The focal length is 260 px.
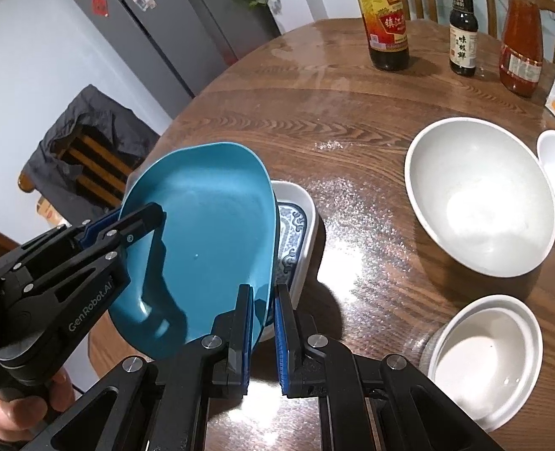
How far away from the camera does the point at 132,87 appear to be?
1.417 m

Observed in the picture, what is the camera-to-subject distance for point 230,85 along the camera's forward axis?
43.3cm

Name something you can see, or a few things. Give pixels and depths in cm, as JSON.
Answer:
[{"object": "white rectangular dish", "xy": [296, 223], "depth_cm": 23.7}, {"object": "large white bowl", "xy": [480, 198], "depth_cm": 18.4}]

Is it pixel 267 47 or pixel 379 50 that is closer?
pixel 379 50

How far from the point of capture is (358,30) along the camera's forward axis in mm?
404

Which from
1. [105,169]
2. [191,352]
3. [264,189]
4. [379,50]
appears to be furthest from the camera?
[105,169]

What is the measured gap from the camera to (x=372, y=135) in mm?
268

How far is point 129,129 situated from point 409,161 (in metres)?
0.947

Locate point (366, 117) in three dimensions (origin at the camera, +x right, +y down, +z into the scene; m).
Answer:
(0.110, -0.131, 0.283)

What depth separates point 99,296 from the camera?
91mm

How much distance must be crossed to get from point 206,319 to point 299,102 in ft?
1.028

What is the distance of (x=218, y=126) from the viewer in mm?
375

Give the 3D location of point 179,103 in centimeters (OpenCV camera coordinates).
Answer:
(-65.5, -83.2, 152.3)

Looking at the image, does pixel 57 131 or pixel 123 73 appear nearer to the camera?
pixel 57 131

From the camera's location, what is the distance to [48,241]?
0.119m

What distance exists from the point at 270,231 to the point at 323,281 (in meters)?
0.102

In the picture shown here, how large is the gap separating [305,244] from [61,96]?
1800mm

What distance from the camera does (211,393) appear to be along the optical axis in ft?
0.197
